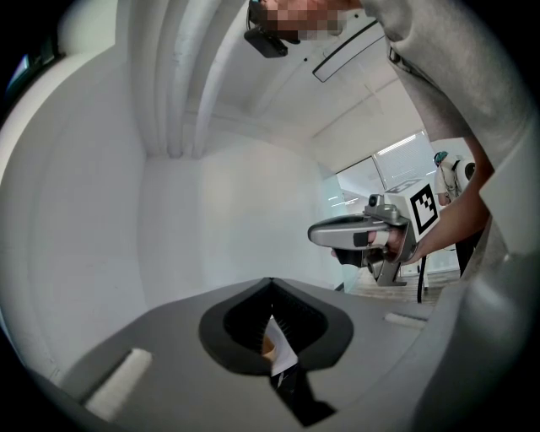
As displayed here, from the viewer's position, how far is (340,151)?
2.211 m

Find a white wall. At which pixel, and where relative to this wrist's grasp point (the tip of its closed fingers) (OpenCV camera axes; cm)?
(219,211), offset (-46.1, -9.5, 98.0)

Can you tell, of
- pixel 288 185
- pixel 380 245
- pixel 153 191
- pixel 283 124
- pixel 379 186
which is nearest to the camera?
pixel 380 245

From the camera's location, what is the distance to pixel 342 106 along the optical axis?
1.444 metres

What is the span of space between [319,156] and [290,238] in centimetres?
165.8

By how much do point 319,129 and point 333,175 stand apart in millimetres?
888

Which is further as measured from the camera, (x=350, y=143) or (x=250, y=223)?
(x=350, y=143)

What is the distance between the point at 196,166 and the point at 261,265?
1126mm

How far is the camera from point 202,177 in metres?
1.053

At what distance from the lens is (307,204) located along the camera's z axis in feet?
5.487

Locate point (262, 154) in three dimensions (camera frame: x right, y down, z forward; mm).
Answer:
(-95, -738, 1445)

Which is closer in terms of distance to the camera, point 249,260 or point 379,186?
point 249,260

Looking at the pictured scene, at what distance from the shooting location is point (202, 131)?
844mm

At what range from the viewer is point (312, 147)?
2082 mm

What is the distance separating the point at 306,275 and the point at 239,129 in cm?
195.5

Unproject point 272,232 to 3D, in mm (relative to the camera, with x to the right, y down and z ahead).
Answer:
(14, 172, 1316)

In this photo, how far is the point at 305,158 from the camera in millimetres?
1877

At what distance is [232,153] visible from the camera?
4.086 ft
